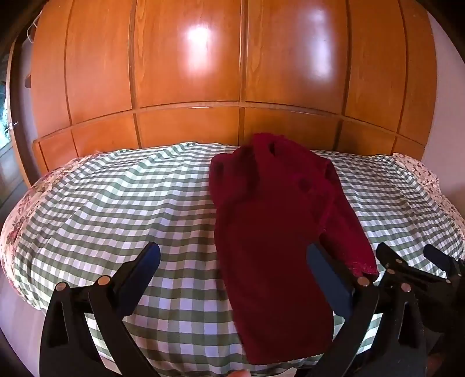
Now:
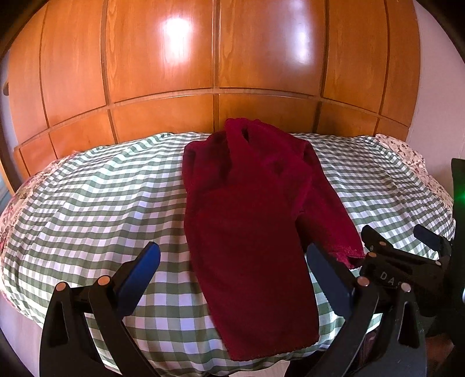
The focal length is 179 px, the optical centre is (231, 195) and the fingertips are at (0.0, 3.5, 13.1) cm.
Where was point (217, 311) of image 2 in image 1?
[240, 318]
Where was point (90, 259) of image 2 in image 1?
[113, 260]
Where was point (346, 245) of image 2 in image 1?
[362, 261]
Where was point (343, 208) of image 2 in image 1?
[360, 227]
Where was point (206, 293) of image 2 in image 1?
[231, 301]
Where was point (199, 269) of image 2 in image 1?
[226, 277]
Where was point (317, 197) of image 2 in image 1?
[336, 214]
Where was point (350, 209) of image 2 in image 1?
[367, 228]
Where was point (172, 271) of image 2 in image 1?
[199, 277]
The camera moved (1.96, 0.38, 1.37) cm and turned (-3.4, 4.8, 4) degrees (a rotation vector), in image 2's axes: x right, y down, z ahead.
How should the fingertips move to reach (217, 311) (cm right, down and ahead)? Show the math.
Same point in image 1: (240, 318)
Lens distortion: too large to triangulate
Depth ≈ 14.6 cm
Right of the camera ≈ -1.4 cm
Down from the camera ≈ 11.3 cm
Offset = (right, down, depth) − fingertips = (-1.4, 11.3, 14.6) − (0.0, 3.5, 13.1) = (-1.4, 7.8, 1.5) cm
Between the fingers? no
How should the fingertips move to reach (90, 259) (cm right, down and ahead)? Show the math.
Same point in image 1: (113, 260)
Lens distortion: too large to triangulate
Depth ≈ 18.2 cm
Right of the camera ≈ -20.0 cm
Down from the camera ≈ 9.1 cm
Offset = (right, down, depth) − fingertips = (-20.0, 9.1, 18.2) − (0.0, 3.5, 13.1) = (-20.0, 5.6, 5.1) cm
Between the fingers? no
